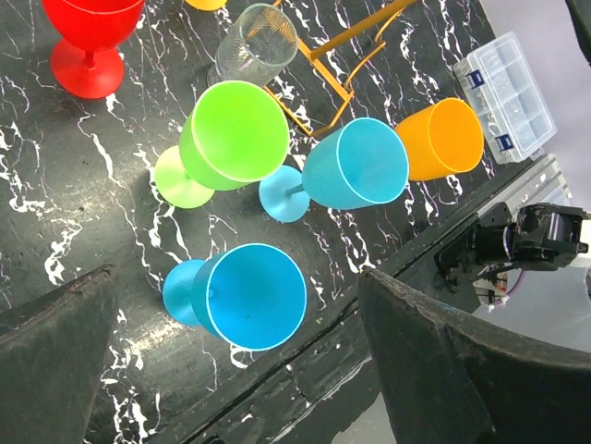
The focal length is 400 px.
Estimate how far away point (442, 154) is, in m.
0.466
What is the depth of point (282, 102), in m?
0.532
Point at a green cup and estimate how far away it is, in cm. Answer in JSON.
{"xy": [230, 150], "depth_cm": 37.5}
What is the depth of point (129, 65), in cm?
45.4
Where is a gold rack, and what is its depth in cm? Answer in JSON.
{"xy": [312, 53], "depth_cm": 53.5}
